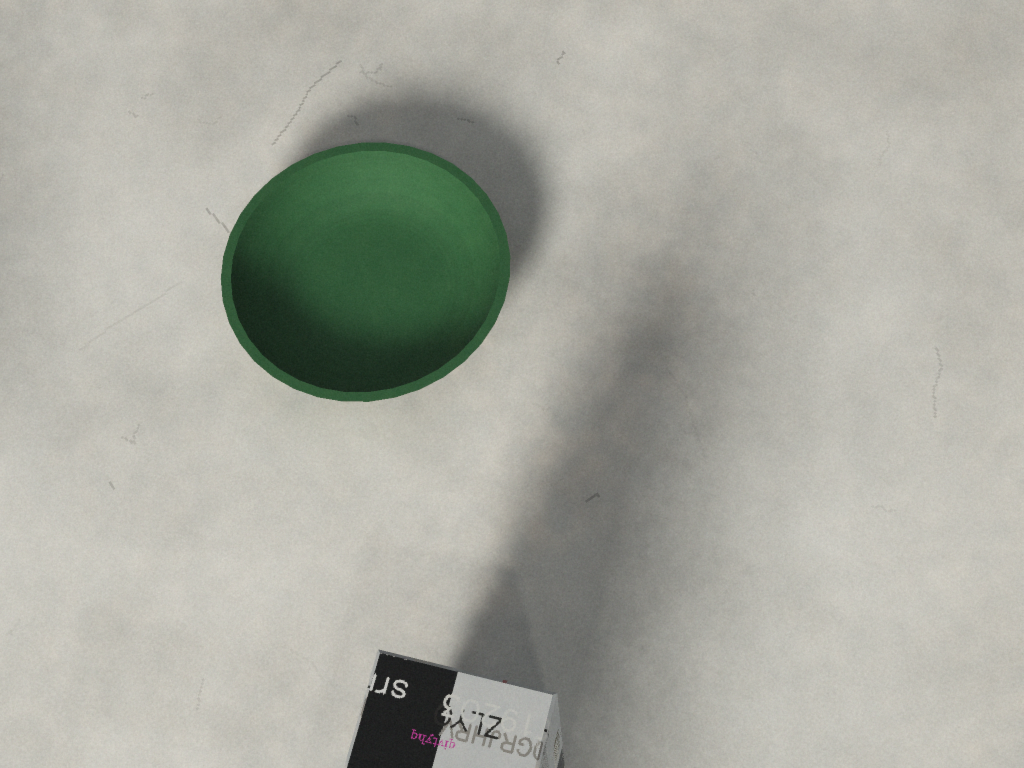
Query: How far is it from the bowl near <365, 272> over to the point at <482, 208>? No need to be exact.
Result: 4 centimeters
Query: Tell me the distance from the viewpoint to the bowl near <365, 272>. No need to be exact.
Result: 48 centimeters
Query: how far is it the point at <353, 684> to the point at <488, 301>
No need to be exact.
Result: 12 centimeters
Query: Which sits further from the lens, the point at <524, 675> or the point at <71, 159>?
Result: The point at <71, 159>
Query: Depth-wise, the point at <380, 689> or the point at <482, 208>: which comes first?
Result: The point at <380, 689>
